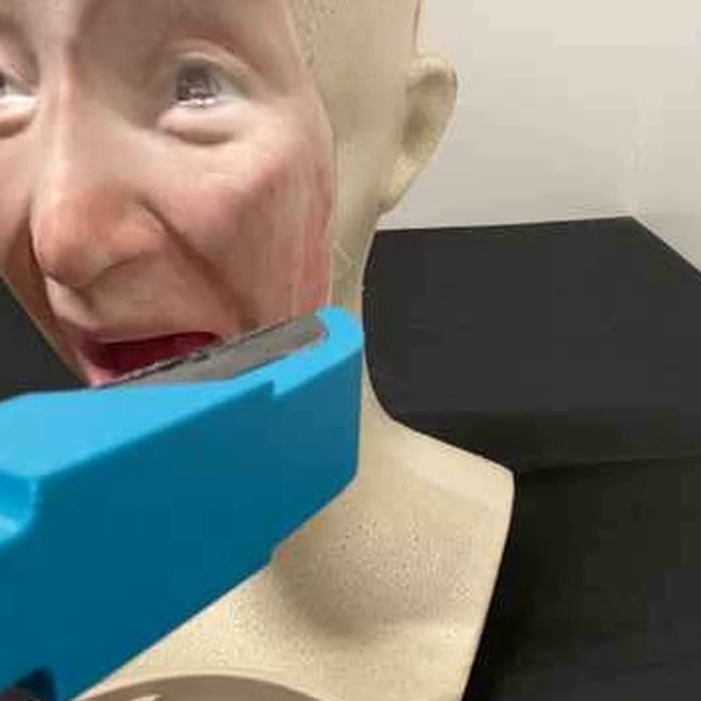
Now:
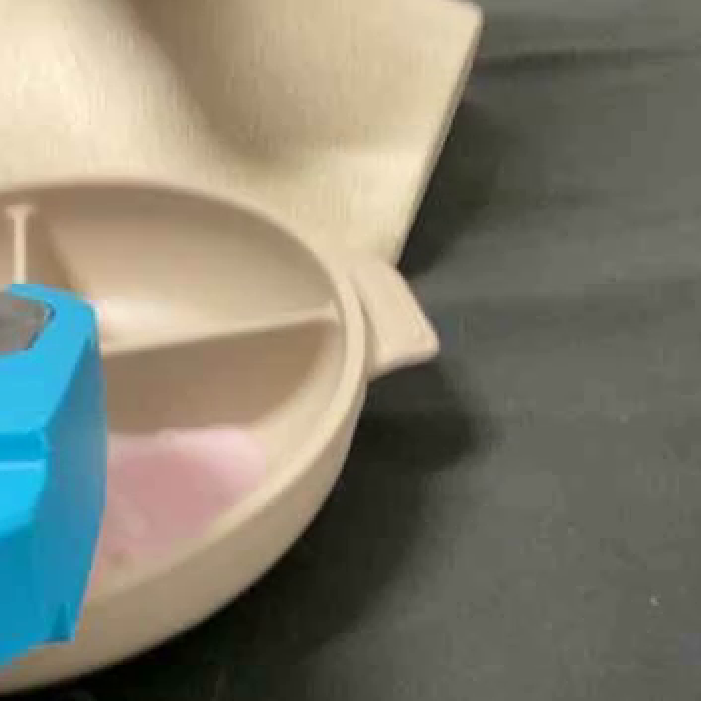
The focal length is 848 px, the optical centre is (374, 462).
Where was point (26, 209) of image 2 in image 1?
[151, 700]
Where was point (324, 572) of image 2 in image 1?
out of view
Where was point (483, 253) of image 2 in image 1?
[531, 694]
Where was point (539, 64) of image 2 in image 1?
[556, 474]
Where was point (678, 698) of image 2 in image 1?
out of view
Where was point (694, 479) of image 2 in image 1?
out of view
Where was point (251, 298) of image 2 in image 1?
out of view
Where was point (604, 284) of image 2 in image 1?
out of view
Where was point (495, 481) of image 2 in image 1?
out of view
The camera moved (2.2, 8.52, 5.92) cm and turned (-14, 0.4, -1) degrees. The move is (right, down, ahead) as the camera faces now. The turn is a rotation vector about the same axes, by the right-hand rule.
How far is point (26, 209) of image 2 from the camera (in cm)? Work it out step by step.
In image 1: (151, 700)
Lens distortion: small
Corrected for the turn = (151, 700) rotated by (14, -0.4, 1) degrees = (151, 483)
Shift in y = 483 - 209 = 274 px
Pixels from centre = 483 - 462 = 21 px
Depth = (focal length * move down - pixels from centre * move ahead) / shift = (848 * 8.52 - 21 * 5.92) / 274 = (7224.96 - 124.32) / 274 = 7100.64 / 274 = 25.9 cm
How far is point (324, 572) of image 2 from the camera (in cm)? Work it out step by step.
In image 1: out of view, so can't triangulate
Estimated depth ≈ 21.5 cm
